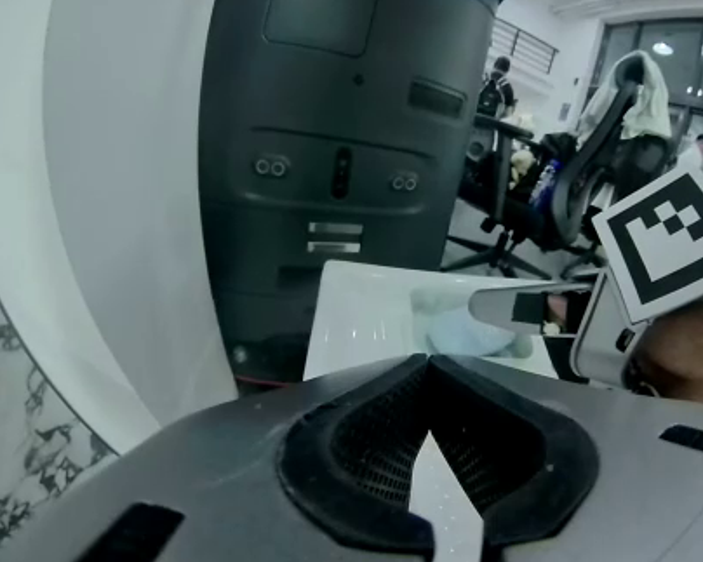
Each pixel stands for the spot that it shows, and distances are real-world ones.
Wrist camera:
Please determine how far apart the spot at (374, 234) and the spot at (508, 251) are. about 90.4cm
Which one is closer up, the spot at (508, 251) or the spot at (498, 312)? the spot at (498, 312)
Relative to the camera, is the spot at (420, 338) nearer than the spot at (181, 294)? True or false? true
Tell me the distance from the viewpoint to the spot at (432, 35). about 29.6cm
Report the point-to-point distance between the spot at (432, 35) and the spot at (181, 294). about 54.7cm
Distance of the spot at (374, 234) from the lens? about 49.9cm
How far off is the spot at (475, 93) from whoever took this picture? about 38.2cm
